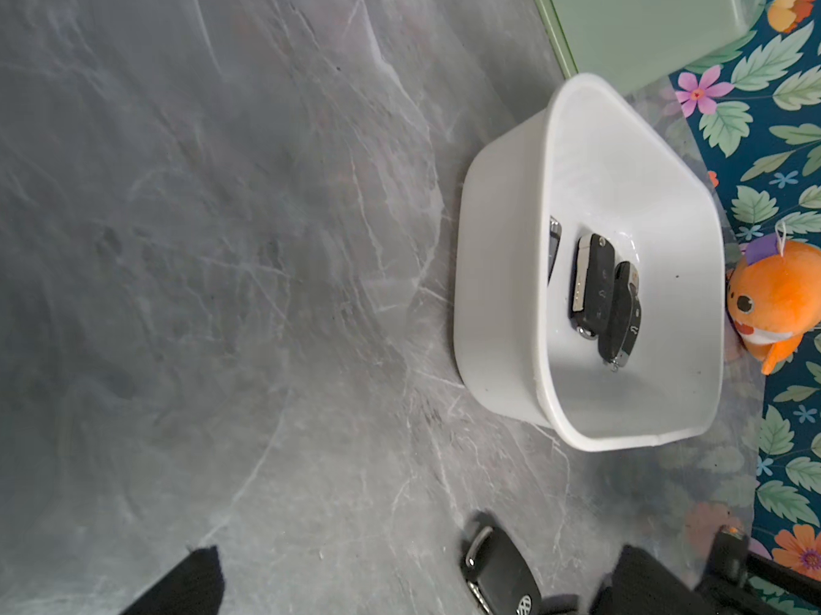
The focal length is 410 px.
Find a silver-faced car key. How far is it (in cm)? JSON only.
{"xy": [594, 250], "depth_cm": 28.2}
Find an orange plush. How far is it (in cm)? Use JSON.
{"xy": [778, 286], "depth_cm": 47.0}
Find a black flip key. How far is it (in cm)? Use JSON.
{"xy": [496, 571], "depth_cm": 21.7}
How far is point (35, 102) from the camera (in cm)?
11.6
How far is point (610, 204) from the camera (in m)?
0.29
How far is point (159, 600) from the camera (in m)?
0.07
